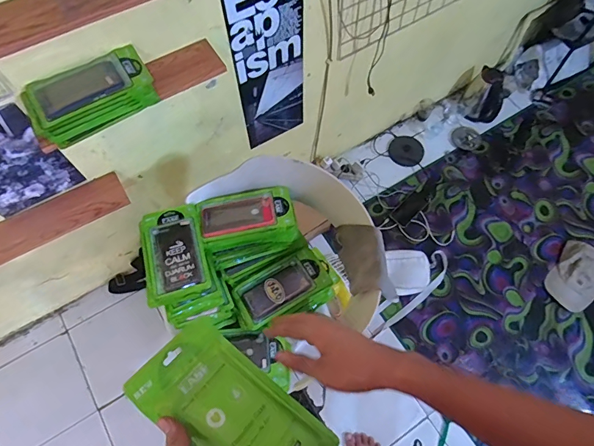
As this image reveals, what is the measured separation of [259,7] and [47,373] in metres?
1.311

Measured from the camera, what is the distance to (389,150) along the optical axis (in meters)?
1.710

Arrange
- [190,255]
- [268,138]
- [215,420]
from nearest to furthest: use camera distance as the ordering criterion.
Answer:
[215,420] → [190,255] → [268,138]

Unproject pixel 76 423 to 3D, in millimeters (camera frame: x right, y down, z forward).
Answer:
(-716, 650, 1320)

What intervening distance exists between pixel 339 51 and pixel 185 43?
47.5cm

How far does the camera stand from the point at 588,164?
168.1 centimetres

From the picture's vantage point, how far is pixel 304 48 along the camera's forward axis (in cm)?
109.0

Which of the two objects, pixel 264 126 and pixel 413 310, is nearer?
pixel 264 126

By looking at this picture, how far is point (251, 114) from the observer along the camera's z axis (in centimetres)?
118.9

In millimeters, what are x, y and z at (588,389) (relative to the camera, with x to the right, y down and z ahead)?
(952, 542, 1296)

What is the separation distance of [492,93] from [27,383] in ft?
6.764

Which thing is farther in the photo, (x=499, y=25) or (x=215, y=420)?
(x=499, y=25)

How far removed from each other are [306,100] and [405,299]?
0.773 m

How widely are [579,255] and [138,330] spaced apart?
163.0 centimetres

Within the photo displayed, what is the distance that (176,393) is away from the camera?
42.0cm

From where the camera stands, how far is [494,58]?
173.3 centimetres

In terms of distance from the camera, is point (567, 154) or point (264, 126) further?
point (567, 154)

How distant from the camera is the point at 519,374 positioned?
1.324 metres

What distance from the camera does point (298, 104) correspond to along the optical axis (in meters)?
1.268

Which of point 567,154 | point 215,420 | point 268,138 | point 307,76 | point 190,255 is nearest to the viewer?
point 215,420

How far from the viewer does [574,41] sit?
167.7cm

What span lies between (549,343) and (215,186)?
1243mm

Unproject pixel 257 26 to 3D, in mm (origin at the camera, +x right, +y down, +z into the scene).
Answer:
(-92, -456, 938)
